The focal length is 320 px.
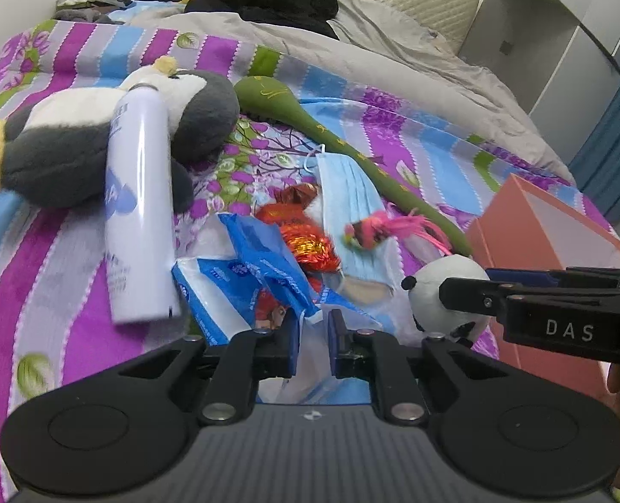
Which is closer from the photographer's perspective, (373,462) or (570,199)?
(373,462)

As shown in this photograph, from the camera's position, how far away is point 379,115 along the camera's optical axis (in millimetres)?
533

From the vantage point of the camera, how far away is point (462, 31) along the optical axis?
1456mm

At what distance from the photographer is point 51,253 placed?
23.1 centimetres

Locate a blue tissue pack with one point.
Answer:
[247, 273]

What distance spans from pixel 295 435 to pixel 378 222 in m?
0.277

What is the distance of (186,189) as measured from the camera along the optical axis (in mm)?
310

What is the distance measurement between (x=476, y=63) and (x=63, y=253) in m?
2.299

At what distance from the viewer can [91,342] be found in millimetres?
196

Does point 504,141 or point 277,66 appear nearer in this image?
point 277,66

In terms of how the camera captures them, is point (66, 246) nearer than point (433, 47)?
Yes

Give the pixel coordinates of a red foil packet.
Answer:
(302, 235)

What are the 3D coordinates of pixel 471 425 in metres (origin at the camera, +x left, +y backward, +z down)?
(-0.031, -0.050, 0.035)

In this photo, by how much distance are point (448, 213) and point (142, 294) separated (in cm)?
40.5

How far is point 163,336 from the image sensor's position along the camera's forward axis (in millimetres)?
224

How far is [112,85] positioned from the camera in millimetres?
439

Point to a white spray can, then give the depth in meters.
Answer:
(138, 205), 0.213 meters

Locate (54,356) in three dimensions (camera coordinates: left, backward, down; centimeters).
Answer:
(19.4, -17.6, 8.2)

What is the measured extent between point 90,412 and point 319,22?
0.977 meters

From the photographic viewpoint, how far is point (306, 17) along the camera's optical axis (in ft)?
2.371

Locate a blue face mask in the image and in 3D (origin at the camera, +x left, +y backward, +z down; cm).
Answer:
(354, 205), at (-4.7, -34.1, -5.0)
